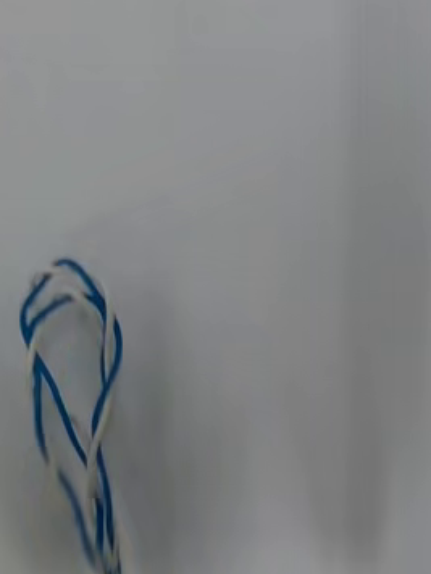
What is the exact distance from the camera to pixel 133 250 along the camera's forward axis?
10.9cm

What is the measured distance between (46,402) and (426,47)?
8.8 centimetres

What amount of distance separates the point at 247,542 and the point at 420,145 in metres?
0.08

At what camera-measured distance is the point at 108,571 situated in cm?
11.7

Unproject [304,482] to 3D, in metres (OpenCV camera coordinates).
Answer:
(0.016, 0.036, 0.115)

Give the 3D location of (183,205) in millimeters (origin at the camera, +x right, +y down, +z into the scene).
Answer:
(-5, -13, 108)

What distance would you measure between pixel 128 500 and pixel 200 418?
0.02m

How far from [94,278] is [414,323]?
56 mm

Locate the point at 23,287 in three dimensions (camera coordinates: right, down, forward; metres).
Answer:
(-0.033, 0.000, 0.111)

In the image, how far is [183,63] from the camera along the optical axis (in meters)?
0.11

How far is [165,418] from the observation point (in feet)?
0.37

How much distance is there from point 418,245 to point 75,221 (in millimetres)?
58

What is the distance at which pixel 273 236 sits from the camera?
10.9cm

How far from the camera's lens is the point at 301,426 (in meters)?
0.11

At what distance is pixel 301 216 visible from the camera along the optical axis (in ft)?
0.36

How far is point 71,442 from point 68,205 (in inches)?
1.65

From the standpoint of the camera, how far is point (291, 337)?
111mm

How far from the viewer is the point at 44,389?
11.3cm
